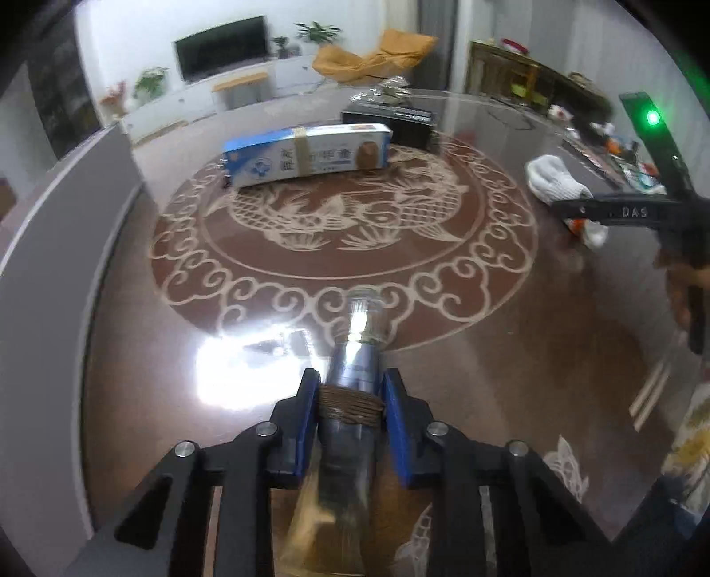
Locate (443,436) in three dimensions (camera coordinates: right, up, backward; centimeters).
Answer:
(2.9, -4.0, -7.4)

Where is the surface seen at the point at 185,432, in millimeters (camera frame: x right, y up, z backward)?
(-84, -65, -113)

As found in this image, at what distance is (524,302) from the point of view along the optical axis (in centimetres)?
15.2

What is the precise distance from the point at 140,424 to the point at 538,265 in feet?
0.938

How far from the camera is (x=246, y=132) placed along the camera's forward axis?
302 millimetres

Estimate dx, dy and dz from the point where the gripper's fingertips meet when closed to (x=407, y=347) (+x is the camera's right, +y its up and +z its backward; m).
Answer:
(0.031, 0.014, -0.007)

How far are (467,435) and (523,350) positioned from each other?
0.062 m

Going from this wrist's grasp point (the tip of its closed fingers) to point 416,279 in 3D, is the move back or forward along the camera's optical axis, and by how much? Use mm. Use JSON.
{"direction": "forward", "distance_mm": 30}

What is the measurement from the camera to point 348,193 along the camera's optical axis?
0.679 feet

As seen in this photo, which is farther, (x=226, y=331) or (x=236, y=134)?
(x=236, y=134)

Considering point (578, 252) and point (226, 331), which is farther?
point (578, 252)

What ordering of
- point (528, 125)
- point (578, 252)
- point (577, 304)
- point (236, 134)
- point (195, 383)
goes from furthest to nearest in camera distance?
1. point (528, 125)
2. point (236, 134)
3. point (578, 252)
4. point (577, 304)
5. point (195, 383)

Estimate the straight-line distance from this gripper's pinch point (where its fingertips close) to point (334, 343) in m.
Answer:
0.020

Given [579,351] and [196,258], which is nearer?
[579,351]

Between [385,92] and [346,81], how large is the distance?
1.644 meters

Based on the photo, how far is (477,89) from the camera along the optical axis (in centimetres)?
154.9

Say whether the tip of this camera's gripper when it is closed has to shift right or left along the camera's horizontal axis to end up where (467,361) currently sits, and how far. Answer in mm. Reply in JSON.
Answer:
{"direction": "right", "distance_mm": 63}

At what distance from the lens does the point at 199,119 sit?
1.855m

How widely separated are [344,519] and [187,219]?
0.794ft

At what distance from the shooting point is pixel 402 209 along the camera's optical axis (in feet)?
0.643

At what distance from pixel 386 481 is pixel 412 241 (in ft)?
0.476

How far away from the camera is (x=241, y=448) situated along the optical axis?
68mm

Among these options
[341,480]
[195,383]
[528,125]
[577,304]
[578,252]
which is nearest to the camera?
[341,480]

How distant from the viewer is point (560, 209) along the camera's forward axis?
0.166 m

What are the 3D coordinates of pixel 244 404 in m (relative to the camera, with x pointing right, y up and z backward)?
(-0.051, -0.048, -0.122)

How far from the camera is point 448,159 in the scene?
0.246 meters

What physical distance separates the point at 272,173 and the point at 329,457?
8.53 inches
